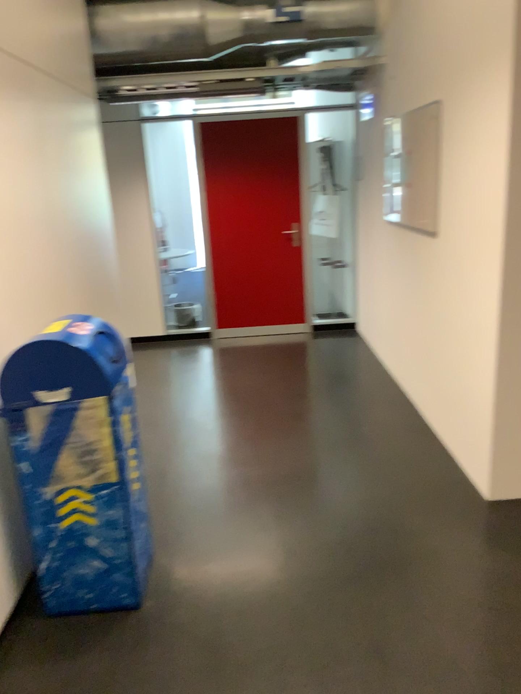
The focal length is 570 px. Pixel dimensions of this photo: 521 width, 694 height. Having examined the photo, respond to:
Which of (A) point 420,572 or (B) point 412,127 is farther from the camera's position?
(B) point 412,127

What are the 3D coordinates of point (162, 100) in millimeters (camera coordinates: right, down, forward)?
(-752, -1864, 4465)

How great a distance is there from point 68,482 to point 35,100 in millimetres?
1757

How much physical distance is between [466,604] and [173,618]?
1089 millimetres

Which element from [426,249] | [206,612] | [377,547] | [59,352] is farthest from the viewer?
[426,249]

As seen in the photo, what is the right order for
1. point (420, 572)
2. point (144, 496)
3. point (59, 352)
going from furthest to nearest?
point (144, 496)
point (420, 572)
point (59, 352)

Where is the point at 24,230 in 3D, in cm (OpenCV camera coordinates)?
(-98, -45, 239)

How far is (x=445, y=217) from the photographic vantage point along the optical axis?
305 cm

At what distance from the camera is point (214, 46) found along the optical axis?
4.12m

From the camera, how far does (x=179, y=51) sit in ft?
13.5

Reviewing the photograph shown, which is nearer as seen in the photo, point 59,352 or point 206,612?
point 59,352

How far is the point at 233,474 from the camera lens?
316cm

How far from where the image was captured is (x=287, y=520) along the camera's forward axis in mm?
2703

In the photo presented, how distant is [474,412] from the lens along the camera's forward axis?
2805mm

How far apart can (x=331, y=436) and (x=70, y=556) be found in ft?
6.05

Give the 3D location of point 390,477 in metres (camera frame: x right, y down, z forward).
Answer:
(0.69, 0.73, 3.03)

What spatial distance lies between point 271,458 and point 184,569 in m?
1.03

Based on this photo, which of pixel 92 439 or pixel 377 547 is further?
pixel 377 547

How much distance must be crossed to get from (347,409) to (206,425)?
97 cm

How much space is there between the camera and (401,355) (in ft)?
12.8

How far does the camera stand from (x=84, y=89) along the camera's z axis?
365 cm

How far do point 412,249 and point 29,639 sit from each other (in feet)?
9.48

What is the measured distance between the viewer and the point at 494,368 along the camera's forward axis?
2.58m
